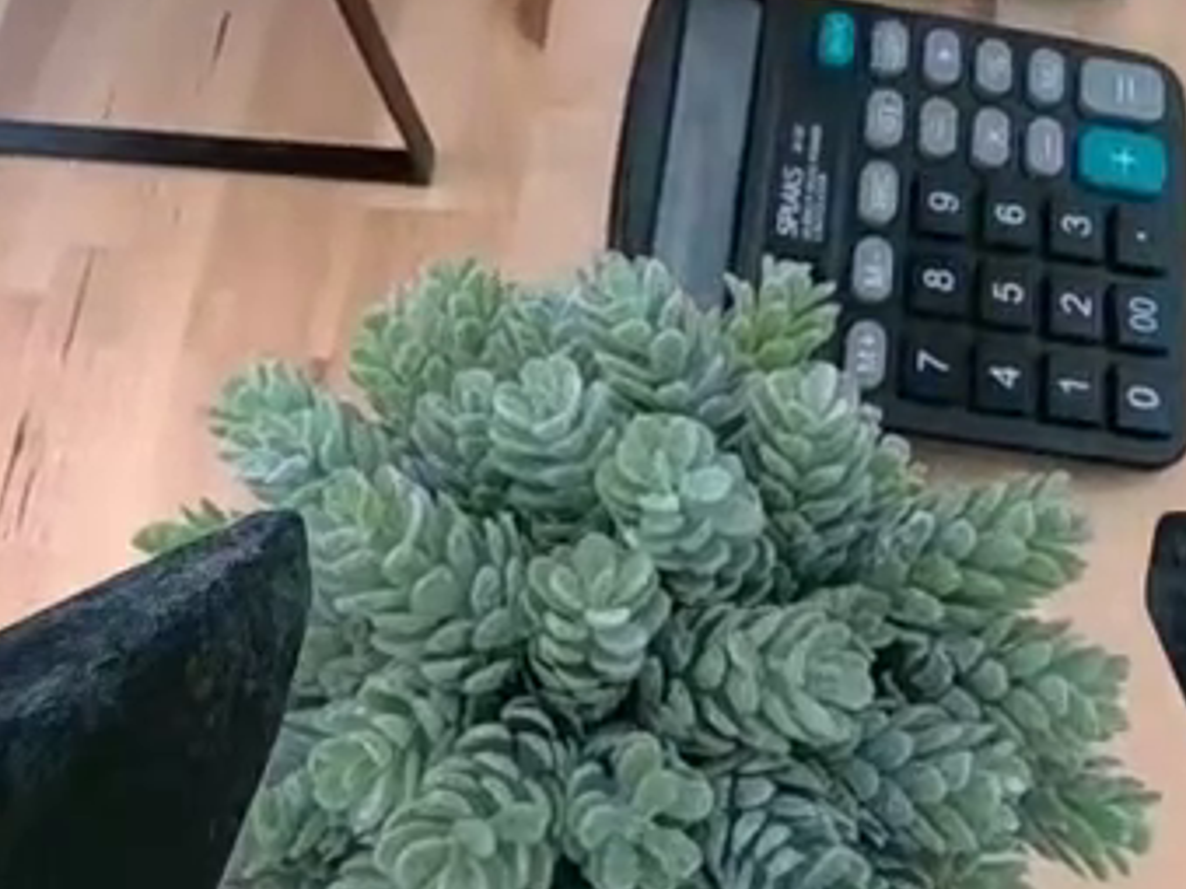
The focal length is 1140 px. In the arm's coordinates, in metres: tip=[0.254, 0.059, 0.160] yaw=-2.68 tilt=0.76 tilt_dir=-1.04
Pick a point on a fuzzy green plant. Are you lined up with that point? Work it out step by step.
Fuzzy green plant: pixel (666, 600)
Spot straight below the gripper: (738, 630)
Offset right in the picture: about -0.009 m
Offset up in the picture: about 0.004 m
Picture right, in the arm's axes = (cos(yaw), sin(yaw)) = (cos(-2.68), sin(-2.68)) = (-0.895, -0.445)
Picture up, in the arm's axes = (-sin(yaw), cos(yaw)) = (0.445, -0.895)
Move = offset right * picture right + offset up * picture up = -0.009 * (-0.895, -0.445) + 0.004 * (0.445, -0.895) = (0.010, 0.000) m
Target = tip + move = (0.254, 0.059) + (0.010, 0.000) = (0.264, 0.059) m
Distance to move = sqrt(0.010^2 + 0.000^2) = 0.010 m
Lined up (within 0.02 m)? 0.010 < 0.02, so yes
